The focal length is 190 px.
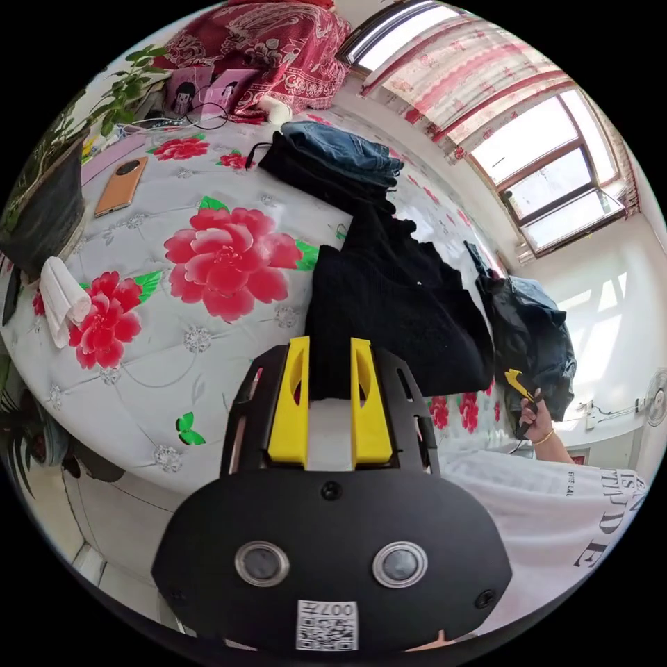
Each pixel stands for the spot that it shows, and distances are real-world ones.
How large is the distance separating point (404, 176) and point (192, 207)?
1297 millimetres

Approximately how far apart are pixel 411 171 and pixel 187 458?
1.901 meters

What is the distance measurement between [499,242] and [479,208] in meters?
0.639

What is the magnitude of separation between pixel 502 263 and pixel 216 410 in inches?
133.06

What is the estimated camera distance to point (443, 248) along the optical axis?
31.97 inches

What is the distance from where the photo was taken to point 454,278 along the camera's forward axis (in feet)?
1.945

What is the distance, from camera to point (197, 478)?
0.595 feet

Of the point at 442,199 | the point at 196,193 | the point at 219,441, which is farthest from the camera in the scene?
the point at 442,199

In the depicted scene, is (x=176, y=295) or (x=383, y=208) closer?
(x=176, y=295)

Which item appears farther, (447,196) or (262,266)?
(447,196)

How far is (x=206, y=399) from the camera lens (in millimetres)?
221

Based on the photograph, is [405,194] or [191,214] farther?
[405,194]

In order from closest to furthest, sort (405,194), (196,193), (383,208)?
(196,193), (383,208), (405,194)

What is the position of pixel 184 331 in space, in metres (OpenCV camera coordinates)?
(-0.219, -0.011, 0.230)

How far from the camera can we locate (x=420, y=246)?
63.4 cm

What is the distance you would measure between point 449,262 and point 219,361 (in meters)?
0.961

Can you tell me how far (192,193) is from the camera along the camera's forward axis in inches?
10.68

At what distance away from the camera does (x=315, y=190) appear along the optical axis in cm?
42.9

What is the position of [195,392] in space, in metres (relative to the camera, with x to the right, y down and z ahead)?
(-0.190, 0.071, 0.217)

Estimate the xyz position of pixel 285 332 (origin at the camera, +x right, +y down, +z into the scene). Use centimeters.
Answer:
(-8.3, -1.2, 31.0)

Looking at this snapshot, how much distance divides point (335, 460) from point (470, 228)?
2159 millimetres

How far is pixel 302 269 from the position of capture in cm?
35.8

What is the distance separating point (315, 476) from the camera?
51mm
